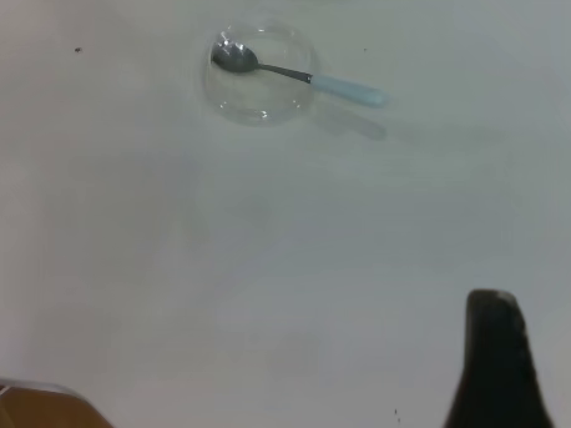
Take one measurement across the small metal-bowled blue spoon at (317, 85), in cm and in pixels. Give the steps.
Real size ≈ 13.0 cm
Edge pixels: (212, 48), (375, 106)
Apparent size = sqrt((375 - 212)^2 + (106 - 48)^2) = 173 px
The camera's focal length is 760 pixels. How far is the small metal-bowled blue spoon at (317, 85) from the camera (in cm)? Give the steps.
Distance = focal length * real size / apparent size = 760 * 13.0 / 173 = 57.1 cm
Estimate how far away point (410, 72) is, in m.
0.571
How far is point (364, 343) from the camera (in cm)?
46.3
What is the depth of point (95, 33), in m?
0.578
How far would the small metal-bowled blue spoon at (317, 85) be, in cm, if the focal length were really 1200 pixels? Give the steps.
Distance = focal length * real size / apparent size = 1200 * 13.0 / 173 = 90.2 cm
